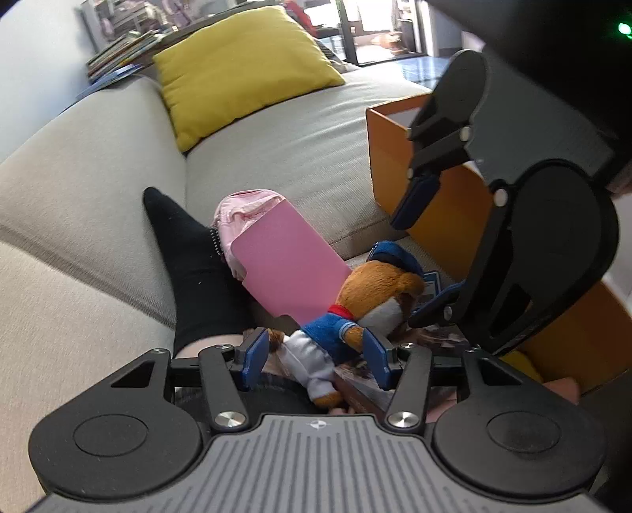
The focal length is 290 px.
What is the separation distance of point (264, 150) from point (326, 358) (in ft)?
1.126

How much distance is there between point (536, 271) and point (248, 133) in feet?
1.667

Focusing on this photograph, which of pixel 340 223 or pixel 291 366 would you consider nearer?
pixel 291 366

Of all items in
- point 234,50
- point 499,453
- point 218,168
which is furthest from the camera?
point 234,50

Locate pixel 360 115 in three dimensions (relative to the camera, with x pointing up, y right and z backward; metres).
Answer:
(0.238, 0.075, -0.436)

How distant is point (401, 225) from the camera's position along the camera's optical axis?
0.584ft

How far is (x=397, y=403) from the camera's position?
0.218ft

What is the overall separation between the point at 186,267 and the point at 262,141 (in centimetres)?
26.4

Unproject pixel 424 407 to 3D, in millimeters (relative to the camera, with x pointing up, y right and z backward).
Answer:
(-37, 28, -64)

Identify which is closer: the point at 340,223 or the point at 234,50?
the point at 340,223

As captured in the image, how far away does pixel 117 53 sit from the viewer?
2.022 ft

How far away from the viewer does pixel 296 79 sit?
0.585 m

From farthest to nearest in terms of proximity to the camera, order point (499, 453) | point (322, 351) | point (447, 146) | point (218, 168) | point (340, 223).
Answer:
1. point (218, 168)
2. point (340, 223)
3. point (322, 351)
4. point (447, 146)
5. point (499, 453)

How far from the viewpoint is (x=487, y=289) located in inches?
4.01

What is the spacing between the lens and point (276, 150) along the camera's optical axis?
41.0 centimetres

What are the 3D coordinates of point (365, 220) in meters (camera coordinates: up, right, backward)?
(0.041, 0.051, -0.288)

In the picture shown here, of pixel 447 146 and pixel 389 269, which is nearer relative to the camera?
pixel 447 146

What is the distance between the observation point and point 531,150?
0.248 ft

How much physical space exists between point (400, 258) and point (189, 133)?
563mm

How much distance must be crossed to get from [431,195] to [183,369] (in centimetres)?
14.9

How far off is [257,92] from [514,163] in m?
0.618

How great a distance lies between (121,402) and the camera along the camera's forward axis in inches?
2.20

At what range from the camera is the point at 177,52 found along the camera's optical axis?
1.760 ft
